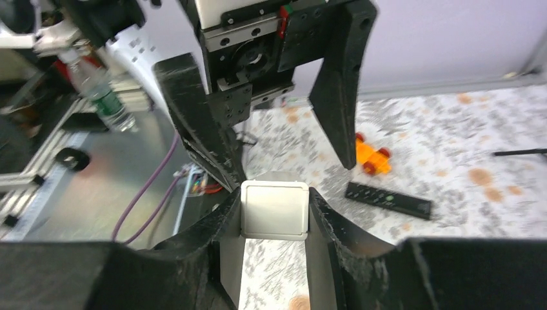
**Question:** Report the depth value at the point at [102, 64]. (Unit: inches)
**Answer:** 34.2 in

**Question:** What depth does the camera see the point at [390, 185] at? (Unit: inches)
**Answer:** 21.2 in

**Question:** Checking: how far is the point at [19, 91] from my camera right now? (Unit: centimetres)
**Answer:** 213.6 cm

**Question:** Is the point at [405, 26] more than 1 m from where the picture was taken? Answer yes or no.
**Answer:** no

